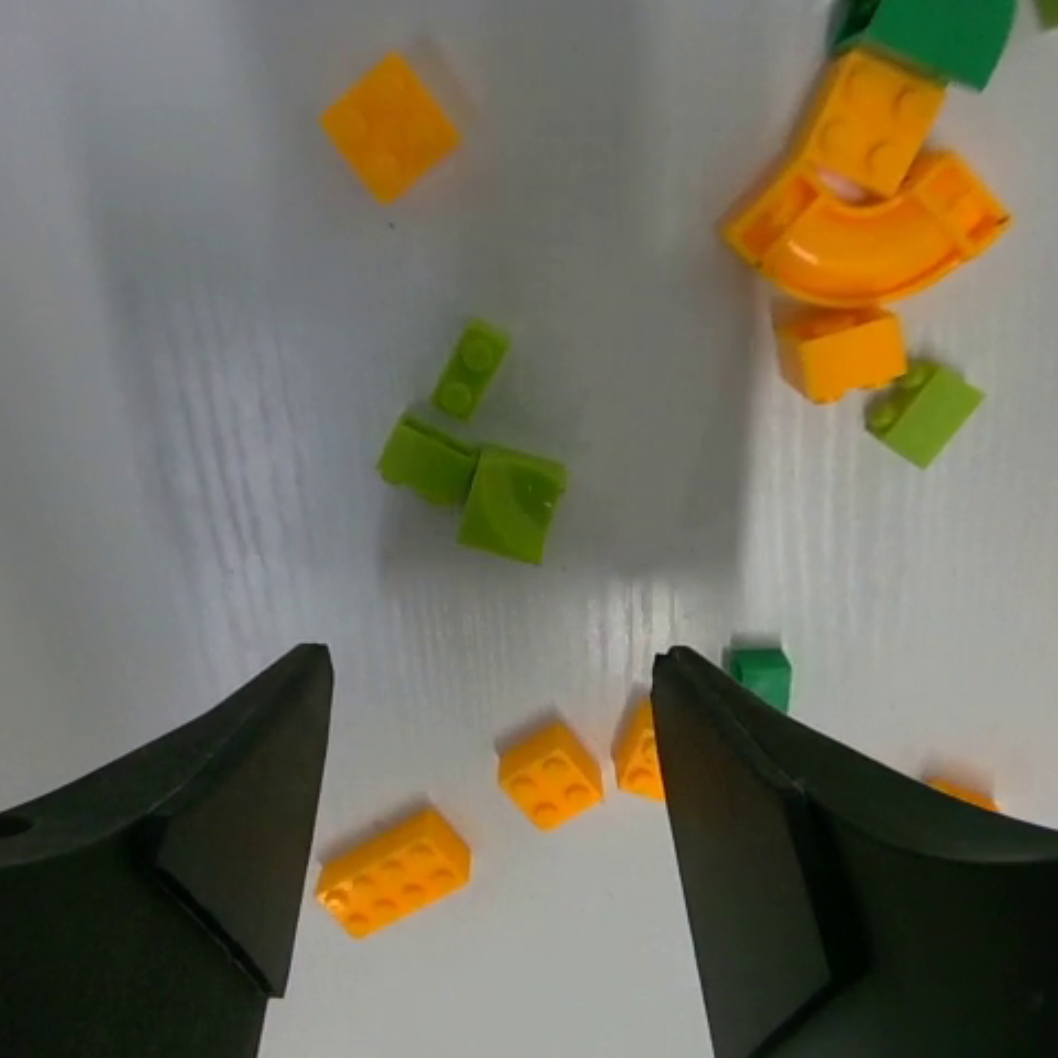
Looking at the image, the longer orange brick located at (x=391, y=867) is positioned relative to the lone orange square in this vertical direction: down.
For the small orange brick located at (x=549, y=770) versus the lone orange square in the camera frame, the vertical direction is down.
